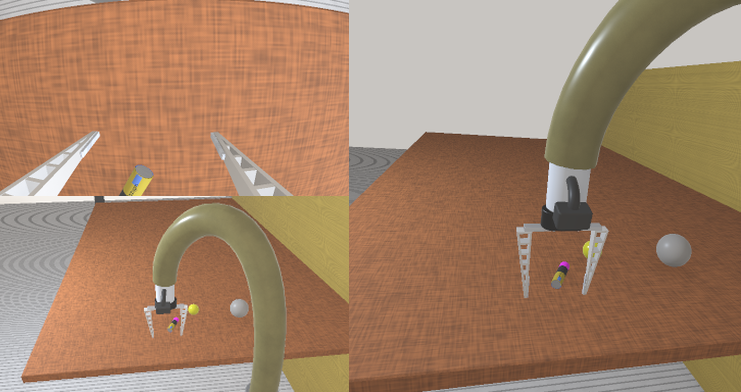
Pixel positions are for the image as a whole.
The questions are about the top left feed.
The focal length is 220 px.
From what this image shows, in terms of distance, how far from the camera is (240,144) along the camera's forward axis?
0.187m

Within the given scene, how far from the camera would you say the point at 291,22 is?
0.521ft

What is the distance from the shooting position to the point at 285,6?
6.11 inches

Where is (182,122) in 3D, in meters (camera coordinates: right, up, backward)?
(0.006, -0.020, -0.180)

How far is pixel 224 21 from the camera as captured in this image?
159 millimetres

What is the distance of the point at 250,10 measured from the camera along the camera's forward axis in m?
0.156

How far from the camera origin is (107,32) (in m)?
0.160

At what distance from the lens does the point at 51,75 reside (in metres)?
0.168

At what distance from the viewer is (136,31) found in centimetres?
16.0

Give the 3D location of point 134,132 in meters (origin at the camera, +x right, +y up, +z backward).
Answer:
(-0.034, -0.030, -0.182)
